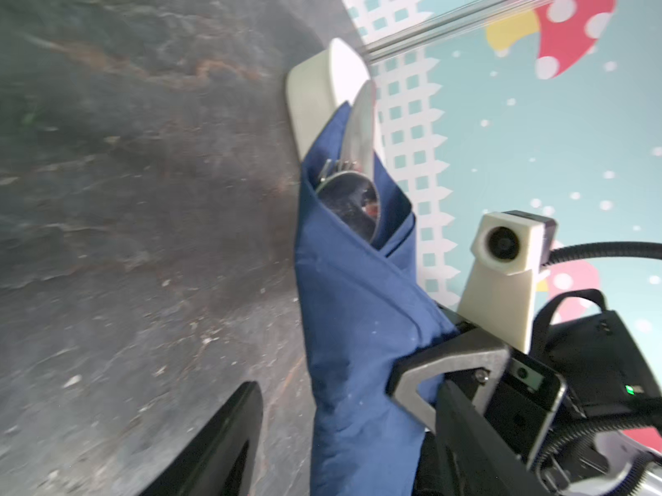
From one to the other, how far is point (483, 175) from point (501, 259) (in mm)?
533

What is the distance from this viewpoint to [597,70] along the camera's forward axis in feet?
1.696

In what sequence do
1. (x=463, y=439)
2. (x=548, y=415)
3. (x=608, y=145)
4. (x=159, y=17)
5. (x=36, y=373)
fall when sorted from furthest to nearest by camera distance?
(x=608, y=145) > (x=159, y=17) > (x=548, y=415) > (x=36, y=373) > (x=463, y=439)

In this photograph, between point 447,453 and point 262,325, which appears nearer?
point 447,453

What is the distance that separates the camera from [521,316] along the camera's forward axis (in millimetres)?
173

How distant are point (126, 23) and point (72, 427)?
0.658 feet

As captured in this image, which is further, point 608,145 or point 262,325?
point 608,145

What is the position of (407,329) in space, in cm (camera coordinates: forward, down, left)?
(13.2, 3.6, -3.7)

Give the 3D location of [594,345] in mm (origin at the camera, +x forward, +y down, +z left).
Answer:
(193, 67, -192)

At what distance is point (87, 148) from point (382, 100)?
70.1cm

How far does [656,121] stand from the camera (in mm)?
481

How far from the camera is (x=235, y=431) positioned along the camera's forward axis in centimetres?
7.8

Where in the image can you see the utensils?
(350, 201)

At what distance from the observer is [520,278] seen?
0.171 m

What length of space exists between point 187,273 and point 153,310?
0.028 m

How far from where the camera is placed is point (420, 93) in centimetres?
67.0

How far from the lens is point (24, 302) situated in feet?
0.405

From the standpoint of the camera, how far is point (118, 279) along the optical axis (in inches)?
6.07
